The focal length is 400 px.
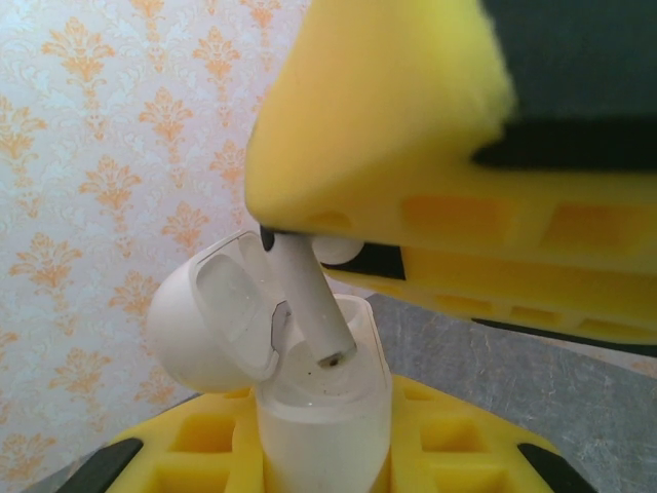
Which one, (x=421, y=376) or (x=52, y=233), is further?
(x=421, y=376)

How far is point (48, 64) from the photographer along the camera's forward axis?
1.157ft

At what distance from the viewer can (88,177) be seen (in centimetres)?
39.3

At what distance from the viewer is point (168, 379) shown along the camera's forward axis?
0.497 meters

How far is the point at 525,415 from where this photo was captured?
18.02 inches

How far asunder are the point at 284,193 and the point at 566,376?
59.1cm

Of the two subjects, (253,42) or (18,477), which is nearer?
(18,477)

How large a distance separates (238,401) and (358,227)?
4.5cm

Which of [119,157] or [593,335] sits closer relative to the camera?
[593,335]

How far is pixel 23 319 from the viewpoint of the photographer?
14.84 inches

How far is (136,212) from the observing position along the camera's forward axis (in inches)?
17.01

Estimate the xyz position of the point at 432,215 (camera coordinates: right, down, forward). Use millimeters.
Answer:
(10, -3, 39)

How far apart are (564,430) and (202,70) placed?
56.1cm

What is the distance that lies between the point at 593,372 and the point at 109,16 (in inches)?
27.01

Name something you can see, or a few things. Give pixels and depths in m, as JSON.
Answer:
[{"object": "white earbud", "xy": [308, 298], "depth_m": 0.058}, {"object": "charging case", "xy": [329, 421], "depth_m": 0.052}]

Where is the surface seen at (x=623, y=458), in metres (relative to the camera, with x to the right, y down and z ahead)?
(0.297, 0.209, 0.396)

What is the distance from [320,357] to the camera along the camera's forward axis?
0.199 ft

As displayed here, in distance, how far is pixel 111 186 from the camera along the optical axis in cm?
40.9
